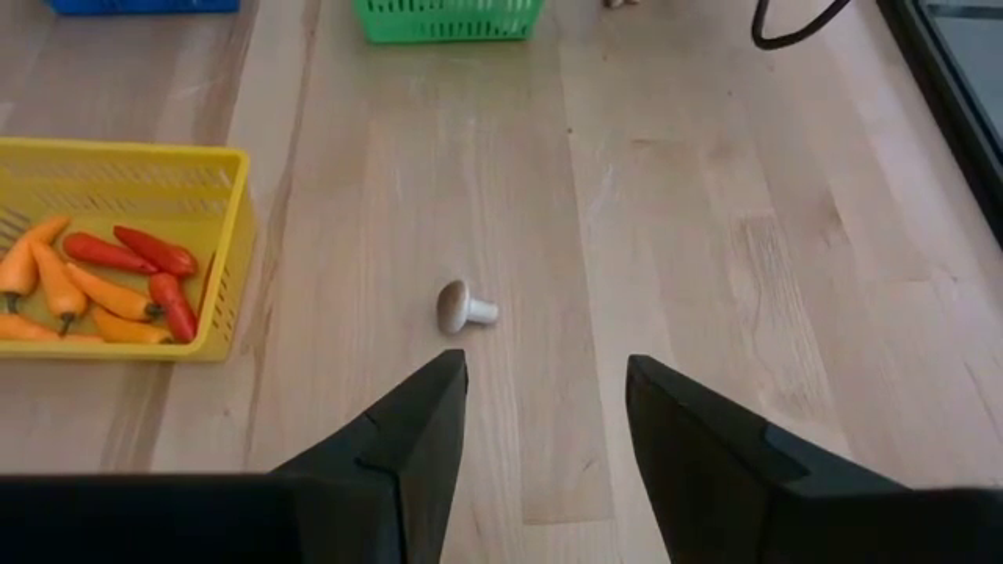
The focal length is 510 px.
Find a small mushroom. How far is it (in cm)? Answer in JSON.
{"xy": [466, 307], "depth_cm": 27.9}
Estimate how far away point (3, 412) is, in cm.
25.9
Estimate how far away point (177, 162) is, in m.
0.269
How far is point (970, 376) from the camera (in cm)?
31.2
